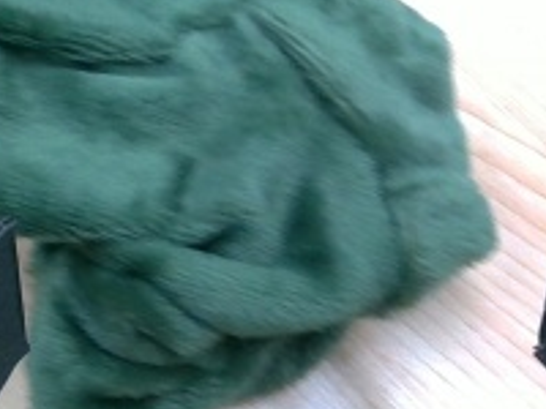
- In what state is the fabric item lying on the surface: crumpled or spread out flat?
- Crumpled
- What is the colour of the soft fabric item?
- The soft fabric item is dark green.
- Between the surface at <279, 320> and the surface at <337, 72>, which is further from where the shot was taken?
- It's the surface at <337, 72>.
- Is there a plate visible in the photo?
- No, there is no plate visible in the photo.
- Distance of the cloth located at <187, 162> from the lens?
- Around 12.1cm.
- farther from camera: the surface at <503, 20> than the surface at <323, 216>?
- Yes.
